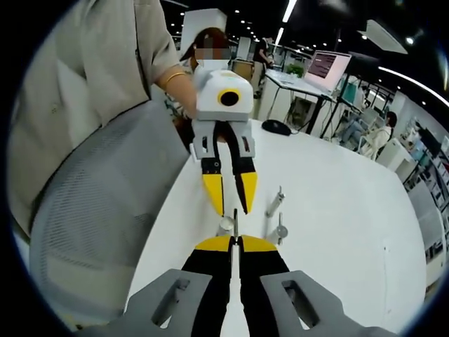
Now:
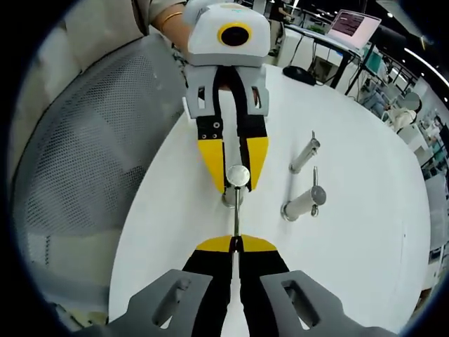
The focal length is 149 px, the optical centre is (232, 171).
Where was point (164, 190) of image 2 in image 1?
[170, 231]
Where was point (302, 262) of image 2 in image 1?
hidden
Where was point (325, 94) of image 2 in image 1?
[299, 141]
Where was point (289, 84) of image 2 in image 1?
[268, 137]
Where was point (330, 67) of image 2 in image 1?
[309, 104]
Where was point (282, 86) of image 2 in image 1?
[262, 139]
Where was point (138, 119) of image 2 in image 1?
[145, 173]
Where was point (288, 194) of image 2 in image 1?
[265, 231]
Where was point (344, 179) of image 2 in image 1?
[314, 215]
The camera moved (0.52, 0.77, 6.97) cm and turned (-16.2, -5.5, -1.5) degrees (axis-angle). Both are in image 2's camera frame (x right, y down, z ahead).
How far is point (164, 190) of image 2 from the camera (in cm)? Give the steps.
Same point in image 1: (170, 231)
Lens distortion: too large to triangulate
Estimated depth ≈ 17.4 cm
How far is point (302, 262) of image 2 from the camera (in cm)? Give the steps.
Same point in image 1: hidden, so can't triangulate
Estimated depth ≈ 14.3 cm
